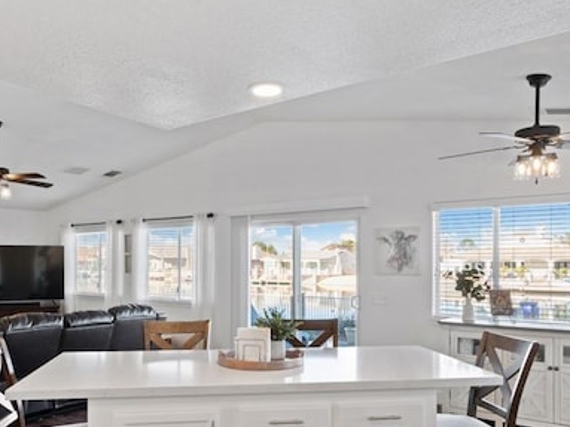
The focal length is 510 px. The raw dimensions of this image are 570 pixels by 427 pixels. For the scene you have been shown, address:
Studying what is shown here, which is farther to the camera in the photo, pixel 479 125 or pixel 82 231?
pixel 82 231

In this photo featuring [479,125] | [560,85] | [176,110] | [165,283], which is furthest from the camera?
[165,283]

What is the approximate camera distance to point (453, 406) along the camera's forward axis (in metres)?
4.69

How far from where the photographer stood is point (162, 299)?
24.5 feet

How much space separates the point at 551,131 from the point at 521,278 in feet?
6.29

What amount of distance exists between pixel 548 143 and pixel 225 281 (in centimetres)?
433

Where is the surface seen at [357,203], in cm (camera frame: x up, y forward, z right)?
(10, 571, 79)

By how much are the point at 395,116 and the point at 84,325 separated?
366 cm

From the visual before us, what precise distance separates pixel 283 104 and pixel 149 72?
2865mm

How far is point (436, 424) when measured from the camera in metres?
2.37

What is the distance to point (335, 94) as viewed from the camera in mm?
4750

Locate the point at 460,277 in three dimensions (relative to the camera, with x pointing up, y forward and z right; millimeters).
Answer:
(-629, 5016, 1696)

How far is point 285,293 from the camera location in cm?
640

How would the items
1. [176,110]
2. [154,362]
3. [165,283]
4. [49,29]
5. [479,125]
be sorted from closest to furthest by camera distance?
[49,29], [154,362], [176,110], [479,125], [165,283]

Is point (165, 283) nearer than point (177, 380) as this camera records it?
No

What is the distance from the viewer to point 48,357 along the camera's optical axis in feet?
14.3

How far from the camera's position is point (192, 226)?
718cm

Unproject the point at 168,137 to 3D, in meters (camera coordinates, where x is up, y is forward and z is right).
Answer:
(0.95, 6.55, -1.48)

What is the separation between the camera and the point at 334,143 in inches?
236

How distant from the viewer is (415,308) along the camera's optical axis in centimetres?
535

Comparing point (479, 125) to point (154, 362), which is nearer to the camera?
point (154, 362)

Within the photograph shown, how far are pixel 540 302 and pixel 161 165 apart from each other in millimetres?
5222

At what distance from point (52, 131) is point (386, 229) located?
3861mm
